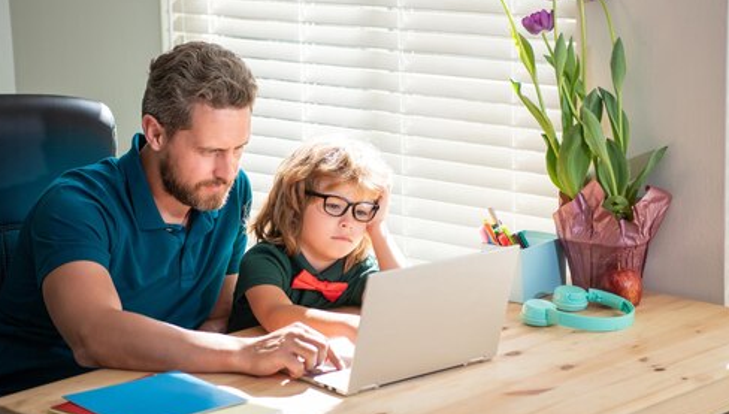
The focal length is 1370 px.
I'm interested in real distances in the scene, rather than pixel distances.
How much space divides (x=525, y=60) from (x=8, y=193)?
1.03 m

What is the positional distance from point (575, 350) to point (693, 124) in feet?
1.84

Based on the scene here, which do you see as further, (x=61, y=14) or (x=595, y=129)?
(x=61, y=14)

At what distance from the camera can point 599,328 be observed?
2.45 metres

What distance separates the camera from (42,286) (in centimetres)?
236

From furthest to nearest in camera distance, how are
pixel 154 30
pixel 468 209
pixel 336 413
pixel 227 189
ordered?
pixel 154 30 → pixel 468 209 → pixel 227 189 → pixel 336 413

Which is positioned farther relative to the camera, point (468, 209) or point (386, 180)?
point (468, 209)

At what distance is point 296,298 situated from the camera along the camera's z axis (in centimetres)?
257

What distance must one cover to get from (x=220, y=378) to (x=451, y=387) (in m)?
0.37

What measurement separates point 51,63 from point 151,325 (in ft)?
6.32

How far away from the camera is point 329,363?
88.2 inches

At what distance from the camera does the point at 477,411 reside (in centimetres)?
202

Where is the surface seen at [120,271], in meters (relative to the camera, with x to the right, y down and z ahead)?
(-0.44, 0.12, 2.50)

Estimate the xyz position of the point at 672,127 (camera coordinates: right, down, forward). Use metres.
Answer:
(0.60, -0.15, 2.66)

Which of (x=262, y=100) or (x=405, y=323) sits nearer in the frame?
(x=405, y=323)

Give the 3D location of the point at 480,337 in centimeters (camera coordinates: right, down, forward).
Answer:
(19, 21, 224)

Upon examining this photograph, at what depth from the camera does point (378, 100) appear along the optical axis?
10.6 feet

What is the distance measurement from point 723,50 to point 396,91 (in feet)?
2.85

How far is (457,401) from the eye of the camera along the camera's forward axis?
2.07m

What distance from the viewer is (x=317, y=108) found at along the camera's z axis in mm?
3399

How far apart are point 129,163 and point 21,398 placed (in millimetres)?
569

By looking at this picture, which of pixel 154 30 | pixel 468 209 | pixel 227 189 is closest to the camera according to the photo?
pixel 227 189

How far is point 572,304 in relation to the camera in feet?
8.25
